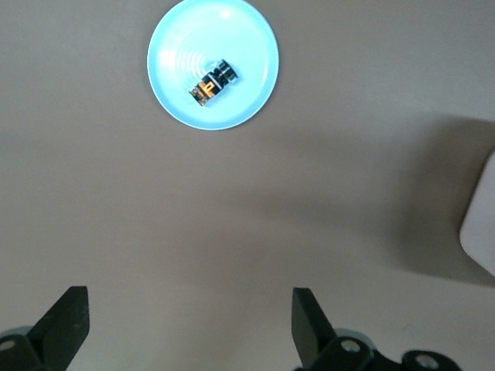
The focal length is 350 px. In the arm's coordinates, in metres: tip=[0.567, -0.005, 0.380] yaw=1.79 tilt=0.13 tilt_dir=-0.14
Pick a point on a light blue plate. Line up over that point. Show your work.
Light blue plate: pixel (208, 28)
Spot straight below the gripper: (216, 164)
Offset right in the image ~ -0.007 m
Offset up in the image ~ 0.198 m
Image right, in the arm's axes = (cos(yaw), sin(yaw)) = (cos(1.79), sin(1.79)) = (-0.217, 0.976)
Image up, in the arm's axes = (-sin(yaw), cos(yaw)) = (-0.976, -0.217)
Move = offset right * image right + offset up * image up = -0.007 * (-0.217, 0.976) + 0.198 * (-0.976, -0.217) = (-0.192, -0.050) m
Goal = tip + move = (0.567, -0.005) + (-0.192, -0.050) = (0.375, -0.055) m
Distance to move = sqrt((-0.192)**2 + (-0.050)**2) = 0.198 m
Already lined up (within 0.02 m)? 0.198 >= 0.02, so no
